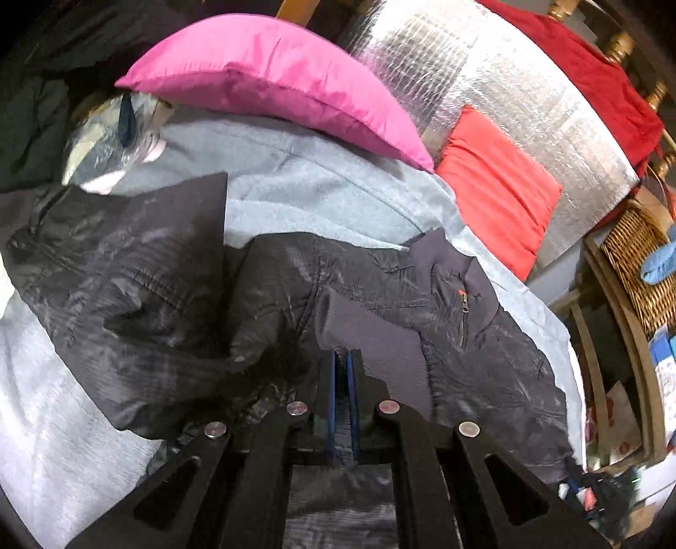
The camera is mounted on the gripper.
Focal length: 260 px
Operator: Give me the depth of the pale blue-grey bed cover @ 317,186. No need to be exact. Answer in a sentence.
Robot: Seen from the camera, the pale blue-grey bed cover @ 317,186 lies at a depth of 310 mm.
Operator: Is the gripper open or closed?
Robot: Nearly closed
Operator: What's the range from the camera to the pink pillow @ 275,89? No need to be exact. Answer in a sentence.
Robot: From the viewpoint of this photo, the pink pillow @ 275,89 is 203 mm away.
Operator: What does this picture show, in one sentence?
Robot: A dark gripper reaches over a black jacket spread on a pale blue-grey cover, with cushions and household items around it.
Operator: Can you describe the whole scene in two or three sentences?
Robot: A black jacket lies spread out on a pale blue-grey cover, with a gripper above it at the bottom of the view. Behind it are a bright pink pillow, a red cushion and a shiny silver panel. On the right there is wooden furniture and a wicker basket, with red fabric draped above.
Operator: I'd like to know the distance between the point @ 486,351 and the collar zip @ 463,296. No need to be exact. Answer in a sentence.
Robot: As the crow flies, the point @ 486,351 to the collar zip @ 463,296 is 79 mm.
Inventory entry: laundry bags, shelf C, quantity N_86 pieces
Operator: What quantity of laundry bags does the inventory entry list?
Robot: N_86 pieces
